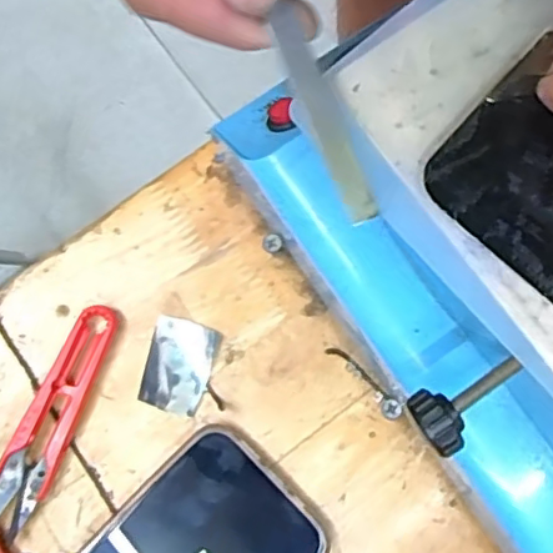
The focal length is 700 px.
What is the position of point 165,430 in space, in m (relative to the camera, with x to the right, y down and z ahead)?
(-0.049, 0.067, 0.314)

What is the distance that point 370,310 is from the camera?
0.790 feet

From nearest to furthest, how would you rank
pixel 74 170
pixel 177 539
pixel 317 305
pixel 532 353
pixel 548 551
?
pixel 532 353
pixel 548 551
pixel 177 539
pixel 317 305
pixel 74 170

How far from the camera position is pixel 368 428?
1.016 feet

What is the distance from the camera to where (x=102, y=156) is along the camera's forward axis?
108.7 centimetres

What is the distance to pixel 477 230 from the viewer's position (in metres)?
0.185

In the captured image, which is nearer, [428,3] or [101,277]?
[428,3]

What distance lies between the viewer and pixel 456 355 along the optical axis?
23.3cm

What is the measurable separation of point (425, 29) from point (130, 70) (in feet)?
3.259

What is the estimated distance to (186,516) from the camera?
0.293m

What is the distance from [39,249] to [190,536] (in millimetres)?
828

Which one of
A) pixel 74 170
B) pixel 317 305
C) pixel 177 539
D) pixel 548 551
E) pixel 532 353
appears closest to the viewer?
pixel 532 353

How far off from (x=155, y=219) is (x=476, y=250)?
187 mm

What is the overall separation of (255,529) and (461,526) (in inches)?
3.42

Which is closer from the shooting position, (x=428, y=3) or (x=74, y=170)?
(x=428, y=3)

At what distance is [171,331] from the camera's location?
1.040 ft

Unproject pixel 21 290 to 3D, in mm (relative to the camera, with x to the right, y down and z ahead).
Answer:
(-118, 6, 330)

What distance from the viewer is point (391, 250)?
241 millimetres

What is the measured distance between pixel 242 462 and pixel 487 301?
15.3cm

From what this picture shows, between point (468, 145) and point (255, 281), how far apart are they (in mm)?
156

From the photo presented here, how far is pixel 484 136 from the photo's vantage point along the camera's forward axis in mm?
187

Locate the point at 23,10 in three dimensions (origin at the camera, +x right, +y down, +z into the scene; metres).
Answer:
(-0.422, -0.443, 1.146)

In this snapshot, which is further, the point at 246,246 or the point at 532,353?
the point at 246,246
